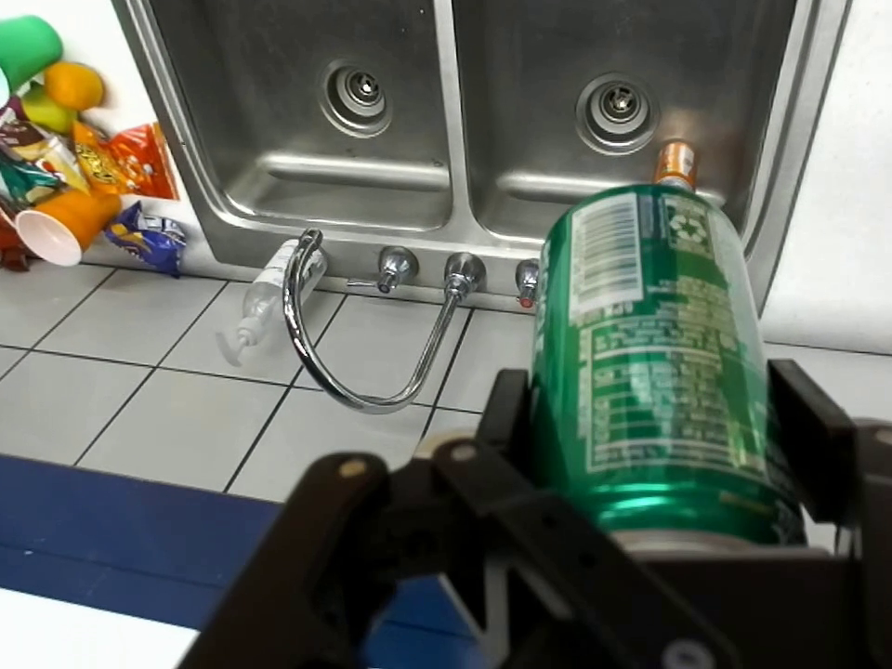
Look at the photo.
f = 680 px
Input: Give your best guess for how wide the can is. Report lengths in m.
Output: approximately 0.050 meters
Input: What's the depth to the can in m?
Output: approximately 0.135 meters
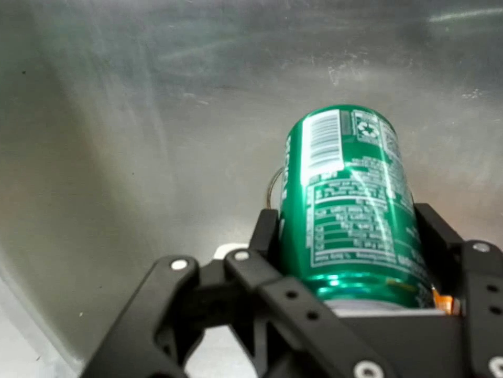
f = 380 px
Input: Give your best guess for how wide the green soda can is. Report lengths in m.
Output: approximately 0.052 meters
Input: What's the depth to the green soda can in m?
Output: approximately 0.137 meters
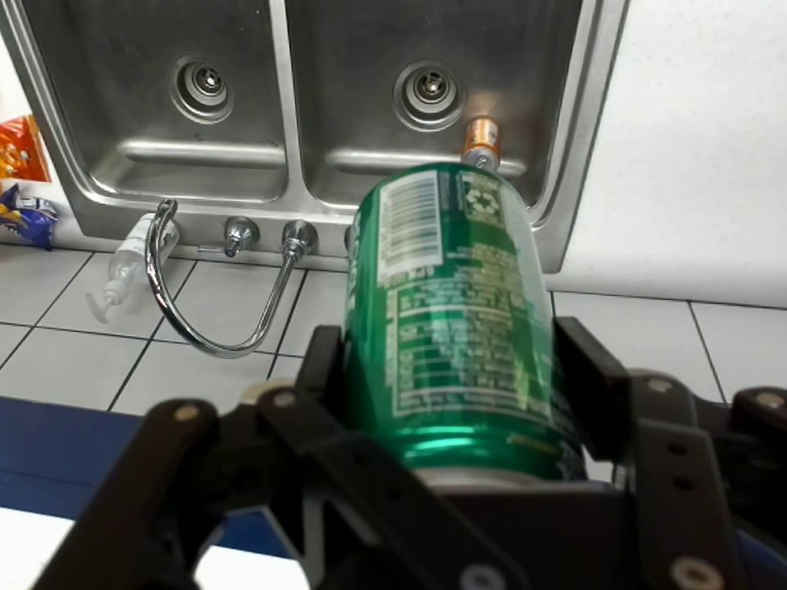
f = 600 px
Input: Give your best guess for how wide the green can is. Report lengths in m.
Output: approximately 0.051 meters
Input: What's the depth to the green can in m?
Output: approximately 0.136 meters
